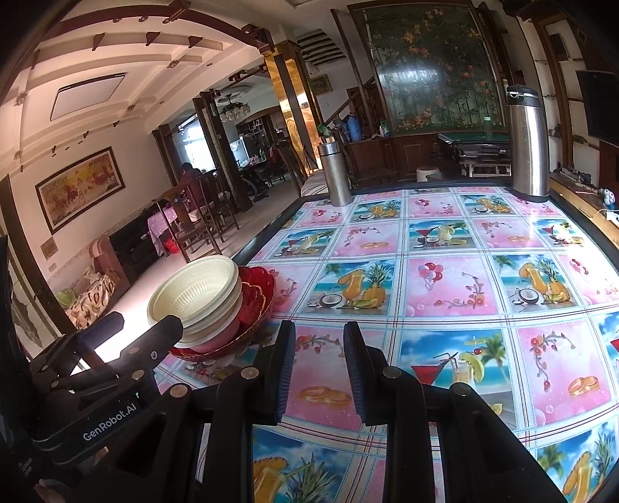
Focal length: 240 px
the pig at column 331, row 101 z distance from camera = not in this picture
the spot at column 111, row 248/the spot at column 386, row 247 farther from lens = the spot at column 111, row 248
